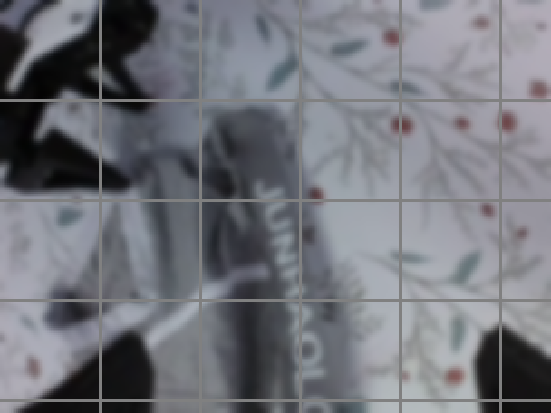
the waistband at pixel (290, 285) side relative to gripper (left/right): Left.
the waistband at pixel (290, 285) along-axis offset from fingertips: 0.11 m.
